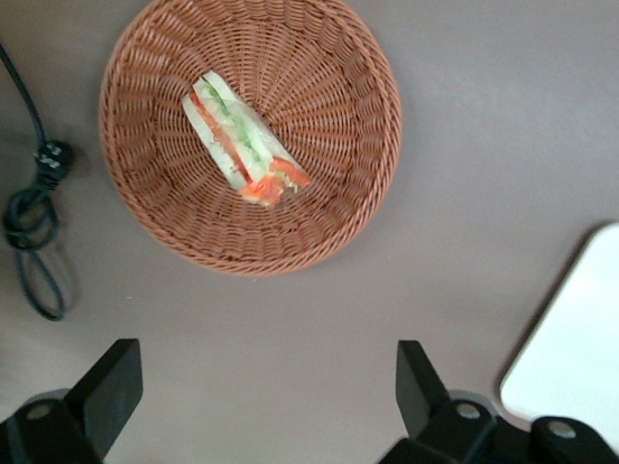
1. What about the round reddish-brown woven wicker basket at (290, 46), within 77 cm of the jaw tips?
yep
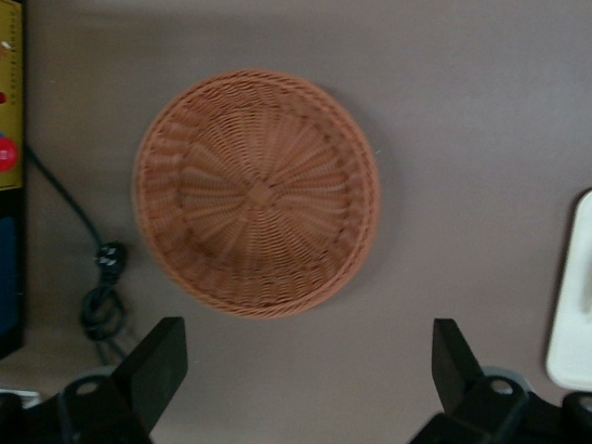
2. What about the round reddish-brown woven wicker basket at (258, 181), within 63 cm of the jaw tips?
yep
